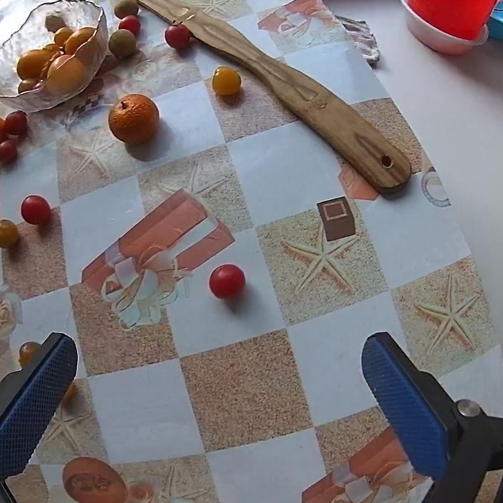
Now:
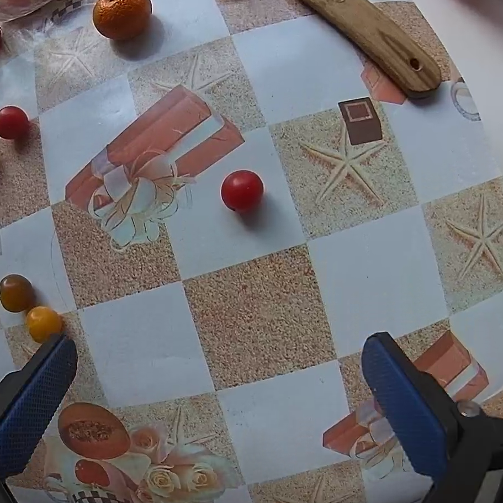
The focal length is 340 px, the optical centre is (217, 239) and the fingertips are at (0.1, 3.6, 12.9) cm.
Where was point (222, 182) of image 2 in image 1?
[210, 274]
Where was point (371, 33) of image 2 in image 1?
[347, 136]
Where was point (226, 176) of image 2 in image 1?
[214, 269]
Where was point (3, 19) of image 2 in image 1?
[30, 110]
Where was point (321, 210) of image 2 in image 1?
[299, 300]
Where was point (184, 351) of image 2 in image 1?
[178, 418]
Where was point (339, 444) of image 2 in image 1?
[318, 502]
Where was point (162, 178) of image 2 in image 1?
[164, 270]
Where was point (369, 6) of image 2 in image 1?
[347, 109]
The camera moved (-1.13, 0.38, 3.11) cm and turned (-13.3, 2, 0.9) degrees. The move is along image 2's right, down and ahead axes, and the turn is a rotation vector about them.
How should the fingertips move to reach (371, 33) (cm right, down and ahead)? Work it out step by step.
Match in image 1: (347, 136)
Lens distortion: too large to triangulate
Depth ≈ 15.1 cm
Right of the camera ≈ 8.7 cm
Down from the camera ≈ -11.6 cm
From the fingertips = (right, down, depth) - fingertips = (8.7, -11.6, 15.1) - (0.1, 3.6, 12.9) = (8.6, -15.2, 2.2) cm
Between the fingers? no
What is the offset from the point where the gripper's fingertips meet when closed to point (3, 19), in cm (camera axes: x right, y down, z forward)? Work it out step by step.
Match in image 1: (30, 110)
Lens distortion: too large to triangulate
Depth ≈ 18.1 cm
Right of the camera ≈ -16.5 cm
Down from the camera ≈ -16.9 cm
From the fingertips = (right, down, depth) - fingertips = (-16.5, -16.9, 18.1) - (0.1, 3.6, 12.9) = (-16.6, -20.5, 5.2) cm
Between the fingers? no
